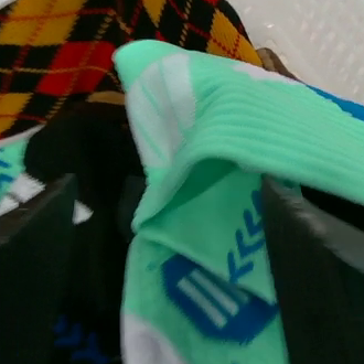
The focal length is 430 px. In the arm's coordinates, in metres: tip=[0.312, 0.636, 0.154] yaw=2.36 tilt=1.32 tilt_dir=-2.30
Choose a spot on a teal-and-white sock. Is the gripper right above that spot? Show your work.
Teal-and-white sock: pixel (288, 154)
Where the gripper would land: (178, 201)
Error right in the image ≈ 0.042 m
Error up in the image ≈ 0.008 m
Image right, in the arm's axes = (cos(yaw), sin(yaw)) = (cos(2.36), sin(2.36)) = (-0.710, 0.704)
Image up, in the arm's axes = (-sin(yaw), cos(yaw)) = (-0.704, -0.710)
Move = error right × image right + error up × image up = 0.042 × (-0.710, 0.704) + 0.008 × (-0.704, -0.710) = (-0.035, 0.024) m
New position = tip + move = (0.312, 0.636) + (-0.035, 0.024) = (0.277, 0.660) m
Length of the move = √((-0.035)² + 0.024²) = 0.042 m
Lined up (within 0.02 m)? 0.042 ≥ 0.02, so no
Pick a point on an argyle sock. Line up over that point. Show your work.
Argyle sock: pixel (69, 21)
Where the gripper would land: (178, 201)
Error right in the image ≈ -0.063 m
Error up in the image ≈ 0.104 m
Image right, in the arm's axes = (cos(yaw), sin(yaw)) = (cos(2.36), sin(2.36)) = (-0.710, 0.704)
Image up, in the arm's axes = (-sin(yaw), cos(yaw)) = (-0.704, -0.710)
Move = error right × image right + error up × image up = -0.063 × (-0.710, 0.704) + 0.104 × (-0.704, -0.710) = (-0.028, -0.118) m
New position = tip + move = (0.312, 0.636) + (-0.028, -0.118) = (0.284, 0.518) m
Length of the move = √((-0.028)² + (-0.118)²) = 0.121 m
Lined up already (within 0.02 m)? 0.121 ≥ 0.02, so no
